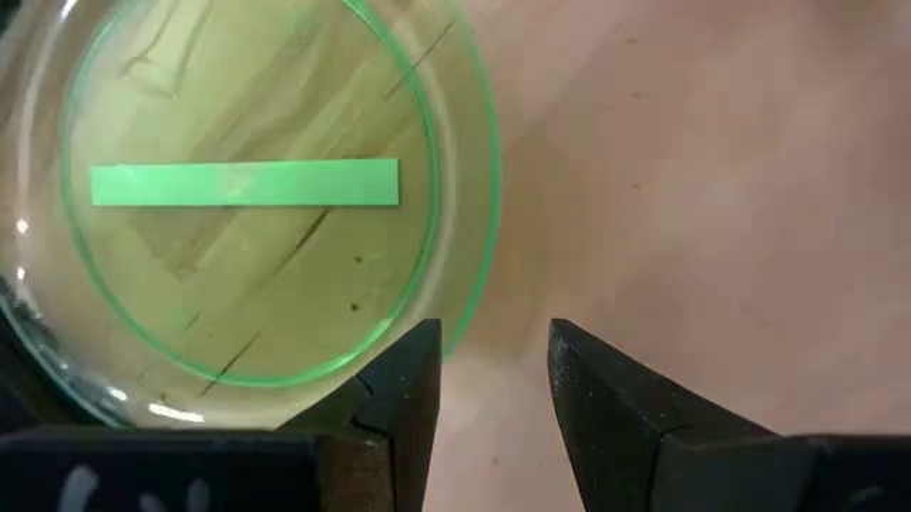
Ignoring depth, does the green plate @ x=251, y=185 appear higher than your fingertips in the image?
Yes.
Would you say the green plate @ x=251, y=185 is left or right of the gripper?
Left.
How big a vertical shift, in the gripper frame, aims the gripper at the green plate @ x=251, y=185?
Up: 1.2 inches.
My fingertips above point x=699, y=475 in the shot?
Yes.
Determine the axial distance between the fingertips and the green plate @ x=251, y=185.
Approximately 1.4 inches.
